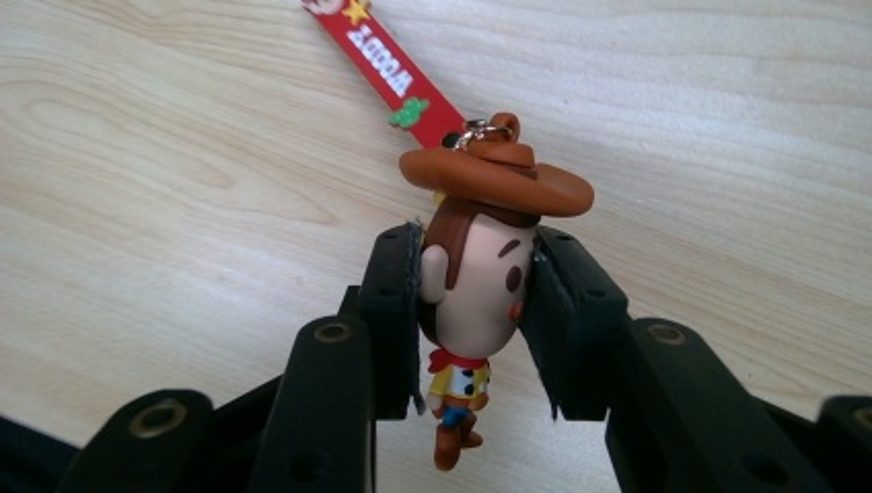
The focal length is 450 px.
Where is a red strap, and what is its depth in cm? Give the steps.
Location: (424, 116)
Opposite edges: (367, 78), (401, 49)
Span in the image = √((401 − 367)² + (78 − 49)²) = 45 px
Real span ≈ 1.7 cm
Distance from the camera = focal length × real span / span in the image = 450 × 1.7 / 45 = 17.0 cm
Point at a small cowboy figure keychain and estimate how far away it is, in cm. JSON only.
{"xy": [504, 190], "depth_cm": 8.5}
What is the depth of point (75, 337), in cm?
20.0
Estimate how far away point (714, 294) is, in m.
0.17
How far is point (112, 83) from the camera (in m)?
0.20
